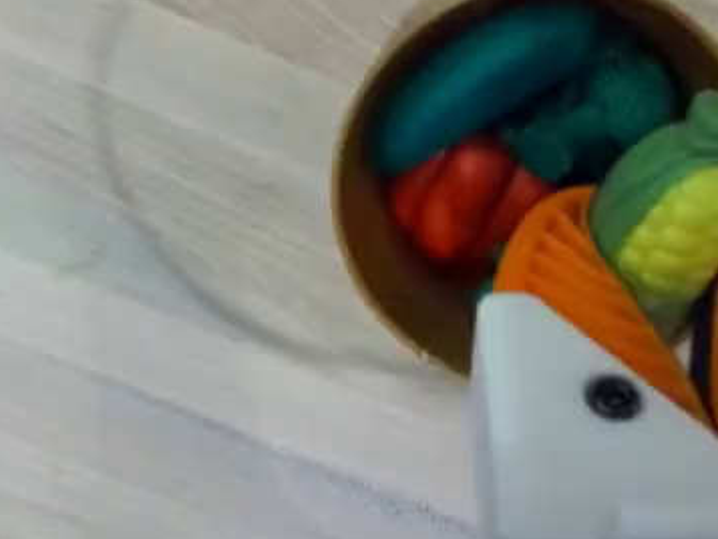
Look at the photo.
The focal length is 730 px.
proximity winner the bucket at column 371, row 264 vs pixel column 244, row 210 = bucket at column 371, row 264
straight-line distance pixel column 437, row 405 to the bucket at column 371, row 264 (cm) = 11.9
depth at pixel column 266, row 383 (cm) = 37.3
